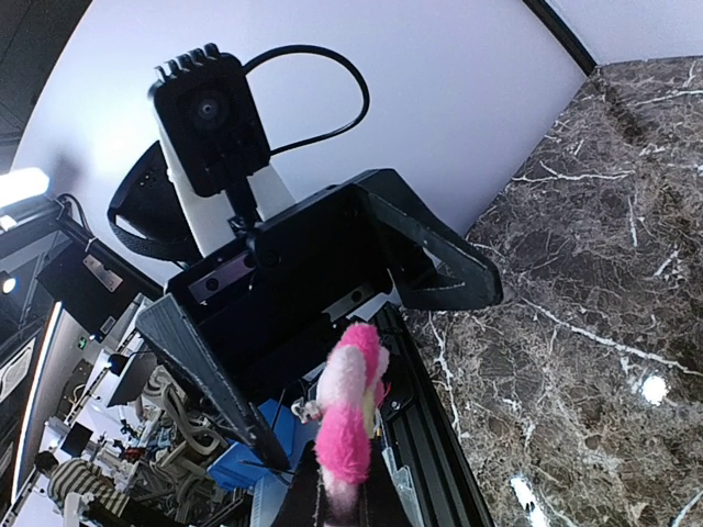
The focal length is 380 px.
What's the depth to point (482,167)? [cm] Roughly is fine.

71

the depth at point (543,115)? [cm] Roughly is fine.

68

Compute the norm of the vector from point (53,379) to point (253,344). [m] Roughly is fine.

6.09

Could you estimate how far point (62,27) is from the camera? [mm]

1968

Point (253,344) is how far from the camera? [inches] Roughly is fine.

6

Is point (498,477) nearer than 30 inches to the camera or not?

yes

